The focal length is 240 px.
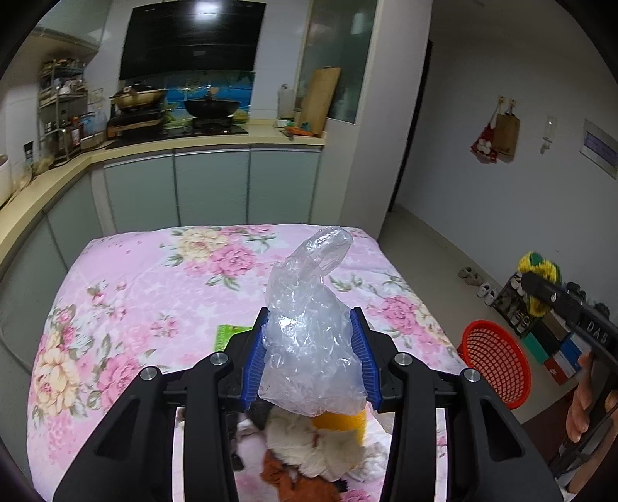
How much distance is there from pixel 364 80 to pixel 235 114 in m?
0.918

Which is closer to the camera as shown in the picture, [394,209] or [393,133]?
[393,133]

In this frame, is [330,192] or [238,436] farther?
[330,192]

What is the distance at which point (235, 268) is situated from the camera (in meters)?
0.385

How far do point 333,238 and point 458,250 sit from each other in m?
2.269

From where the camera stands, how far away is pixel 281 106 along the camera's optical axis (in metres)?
1.356

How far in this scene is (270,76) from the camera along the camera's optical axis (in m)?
1.245

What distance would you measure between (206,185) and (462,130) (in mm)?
2094

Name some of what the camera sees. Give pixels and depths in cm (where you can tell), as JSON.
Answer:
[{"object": "floral pink tablecloth", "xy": [154, 286], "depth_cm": 31.7}, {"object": "red mesh basket", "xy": [496, 366]}, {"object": "crumpled clear plastic bag", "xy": [309, 321]}]

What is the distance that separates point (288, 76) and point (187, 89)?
2.252 ft

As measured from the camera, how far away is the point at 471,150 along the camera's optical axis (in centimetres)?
155.9

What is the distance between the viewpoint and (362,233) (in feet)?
1.848

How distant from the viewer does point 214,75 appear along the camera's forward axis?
1.095m

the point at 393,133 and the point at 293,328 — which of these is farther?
the point at 393,133

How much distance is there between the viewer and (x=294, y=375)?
89 millimetres

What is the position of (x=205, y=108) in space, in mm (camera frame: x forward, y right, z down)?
(926, -507, -730)

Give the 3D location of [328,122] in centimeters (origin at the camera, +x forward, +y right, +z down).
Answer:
(108.0, 10.3, -68.3)

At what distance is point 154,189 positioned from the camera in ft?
2.989
